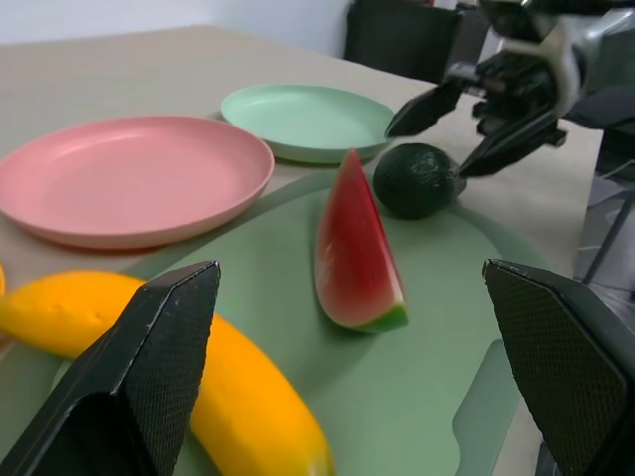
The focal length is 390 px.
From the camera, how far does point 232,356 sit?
14.4cm

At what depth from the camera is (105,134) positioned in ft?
1.12

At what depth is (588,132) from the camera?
540 millimetres

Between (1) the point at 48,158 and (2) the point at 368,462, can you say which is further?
(1) the point at 48,158

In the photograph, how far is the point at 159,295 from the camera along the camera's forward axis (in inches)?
2.84

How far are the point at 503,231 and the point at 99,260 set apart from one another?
0.917 feet

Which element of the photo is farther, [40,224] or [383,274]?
[40,224]

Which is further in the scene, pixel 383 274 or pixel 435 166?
pixel 435 166

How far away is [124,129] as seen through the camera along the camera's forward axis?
35.1cm

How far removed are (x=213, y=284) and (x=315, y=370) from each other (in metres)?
0.10

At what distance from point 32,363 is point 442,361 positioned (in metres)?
0.19

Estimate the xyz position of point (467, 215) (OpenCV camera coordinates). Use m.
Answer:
(0.119, -0.019, 0.311)

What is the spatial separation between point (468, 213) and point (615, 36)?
0.471 ft

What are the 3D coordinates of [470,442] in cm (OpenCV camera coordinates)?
(6.4, 8.5, 16.2)

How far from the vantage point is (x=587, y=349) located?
62mm

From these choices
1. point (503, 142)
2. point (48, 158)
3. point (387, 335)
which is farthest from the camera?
point (48, 158)

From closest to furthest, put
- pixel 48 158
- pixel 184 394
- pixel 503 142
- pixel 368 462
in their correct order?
pixel 184 394 < pixel 368 462 < pixel 503 142 < pixel 48 158

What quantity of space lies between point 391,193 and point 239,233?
0.364 feet

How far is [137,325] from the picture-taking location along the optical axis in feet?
0.21

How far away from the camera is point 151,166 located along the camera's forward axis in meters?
0.32

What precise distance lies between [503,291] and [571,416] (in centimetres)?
3.1

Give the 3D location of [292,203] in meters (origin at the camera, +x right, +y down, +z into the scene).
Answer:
(-0.020, -0.027, 0.300)

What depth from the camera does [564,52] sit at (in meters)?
0.23
